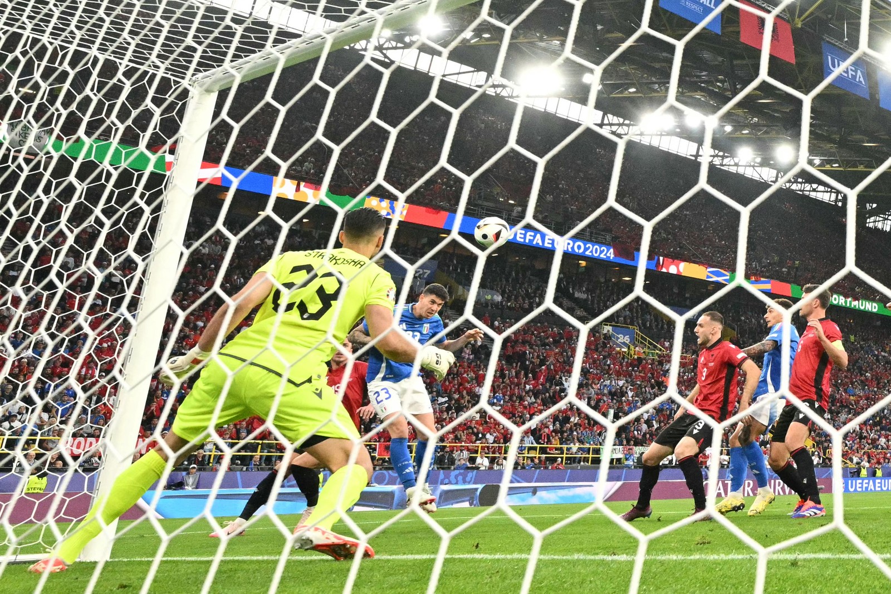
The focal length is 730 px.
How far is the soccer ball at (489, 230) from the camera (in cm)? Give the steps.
Endpoints: (473, 232), (509, 232)
Actual span ≈ 21.8 cm
Apparent span = 509 - 473 = 36 px
Distance from the camera = focal length * actual span / apparent span = 730 * 21.8 / 36 = 442.1 cm
